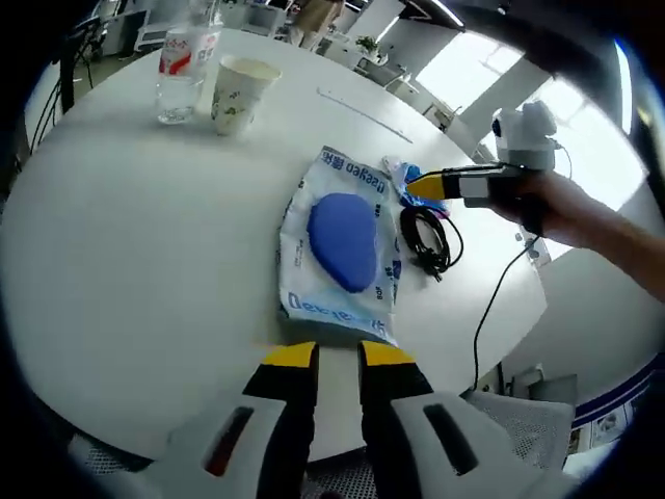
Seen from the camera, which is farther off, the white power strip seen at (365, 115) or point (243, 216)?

Probably the white power strip seen at (365, 115).

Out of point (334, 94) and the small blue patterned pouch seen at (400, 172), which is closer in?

The small blue patterned pouch seen at (400, 172) is in front.

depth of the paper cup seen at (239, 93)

15.3 centimeters or so.

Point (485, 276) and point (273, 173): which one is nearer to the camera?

The closer one is point (273, 173).

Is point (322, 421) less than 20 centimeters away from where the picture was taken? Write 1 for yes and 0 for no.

1

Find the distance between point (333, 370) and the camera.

Close to 14.4 centimeters.

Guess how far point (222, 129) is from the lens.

18.8 centimeters.

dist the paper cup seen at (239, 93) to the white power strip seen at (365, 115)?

Best guess: 38.0 centimeters.

